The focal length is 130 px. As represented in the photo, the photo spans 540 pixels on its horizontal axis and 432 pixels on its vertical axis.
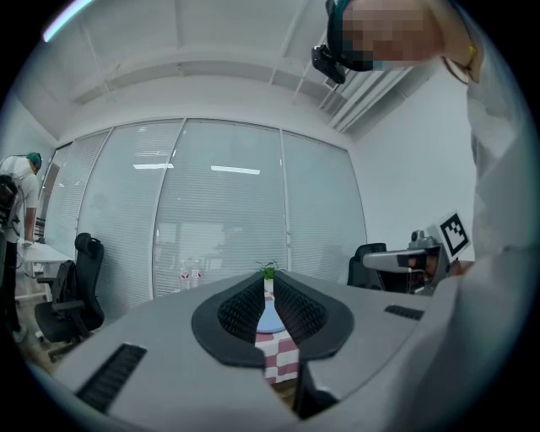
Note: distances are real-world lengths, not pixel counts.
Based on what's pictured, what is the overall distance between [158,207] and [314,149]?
172.3 centimetres

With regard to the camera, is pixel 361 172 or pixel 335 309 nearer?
pixel 335 309

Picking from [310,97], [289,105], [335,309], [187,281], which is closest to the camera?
[335,309]

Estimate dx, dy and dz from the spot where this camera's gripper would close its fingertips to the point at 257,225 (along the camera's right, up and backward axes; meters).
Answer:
(-0.099, -0.059, -0.914)

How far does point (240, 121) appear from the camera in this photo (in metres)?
1.200

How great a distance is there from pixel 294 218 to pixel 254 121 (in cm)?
113.9

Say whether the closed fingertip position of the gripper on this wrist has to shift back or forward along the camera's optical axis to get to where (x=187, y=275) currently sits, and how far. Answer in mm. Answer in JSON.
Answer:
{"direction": "forward", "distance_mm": 592}

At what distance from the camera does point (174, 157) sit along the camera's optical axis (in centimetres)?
93.9

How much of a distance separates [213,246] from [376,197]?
186.9cm

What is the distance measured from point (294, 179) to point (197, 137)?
3.467ft

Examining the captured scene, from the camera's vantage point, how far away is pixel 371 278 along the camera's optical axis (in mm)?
833

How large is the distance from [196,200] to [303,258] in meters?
1.019

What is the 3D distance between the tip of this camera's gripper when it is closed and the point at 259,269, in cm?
93.7

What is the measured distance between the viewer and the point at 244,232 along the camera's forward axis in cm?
98.3

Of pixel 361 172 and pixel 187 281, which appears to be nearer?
pixel 187 281

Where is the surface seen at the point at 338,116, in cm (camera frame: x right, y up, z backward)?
(105.8, 145.7, -150.8)

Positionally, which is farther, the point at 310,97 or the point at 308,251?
the point at 310,97

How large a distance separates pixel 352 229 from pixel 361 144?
4.540 feet

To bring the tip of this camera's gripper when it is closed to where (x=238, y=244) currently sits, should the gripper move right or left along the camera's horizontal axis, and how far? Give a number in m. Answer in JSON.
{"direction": "left", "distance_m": 0.245}

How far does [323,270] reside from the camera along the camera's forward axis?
107.9 cm

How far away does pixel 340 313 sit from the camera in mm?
44

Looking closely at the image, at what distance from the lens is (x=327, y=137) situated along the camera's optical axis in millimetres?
1571

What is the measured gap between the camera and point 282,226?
1076mm

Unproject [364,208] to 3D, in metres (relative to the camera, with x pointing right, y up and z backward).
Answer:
(1.241, 0.039, -1.414)

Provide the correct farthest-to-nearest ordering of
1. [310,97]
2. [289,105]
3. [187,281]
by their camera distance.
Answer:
[310,97] > [289,105] > [187,281]

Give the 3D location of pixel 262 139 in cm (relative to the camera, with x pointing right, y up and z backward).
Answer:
(-6.5, 77.0, -124.3)

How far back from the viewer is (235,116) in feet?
3.992
